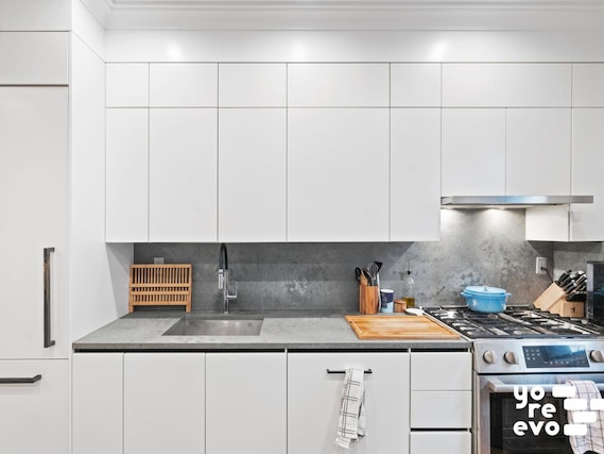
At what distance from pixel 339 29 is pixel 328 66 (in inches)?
8.5

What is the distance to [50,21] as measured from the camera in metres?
1.83

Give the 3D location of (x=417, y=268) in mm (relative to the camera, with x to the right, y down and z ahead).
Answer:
(758, 272, 2609)

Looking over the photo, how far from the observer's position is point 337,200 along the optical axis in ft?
7.24

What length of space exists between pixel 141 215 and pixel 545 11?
2.51 m

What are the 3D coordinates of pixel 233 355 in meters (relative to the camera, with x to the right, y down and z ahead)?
(-0.33, 0.60, 1.86)

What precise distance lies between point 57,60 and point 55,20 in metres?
0.18

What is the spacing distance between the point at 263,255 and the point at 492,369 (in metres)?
1.43

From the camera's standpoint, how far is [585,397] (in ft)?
5.83

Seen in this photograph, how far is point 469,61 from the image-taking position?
2.23 metres

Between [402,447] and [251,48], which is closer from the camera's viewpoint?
[402,447]

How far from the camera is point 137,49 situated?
7.15 feet

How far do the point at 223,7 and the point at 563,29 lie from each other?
1898 mm

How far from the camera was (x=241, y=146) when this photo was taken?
7.21 ft

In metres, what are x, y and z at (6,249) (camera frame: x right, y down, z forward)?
(-1.36, 0.10, 1.81)

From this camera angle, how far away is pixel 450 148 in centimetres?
223

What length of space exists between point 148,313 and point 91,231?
2.24 ft

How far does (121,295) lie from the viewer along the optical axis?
2371mm

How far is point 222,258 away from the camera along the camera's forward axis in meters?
2.40

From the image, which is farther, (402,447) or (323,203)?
(323,203)
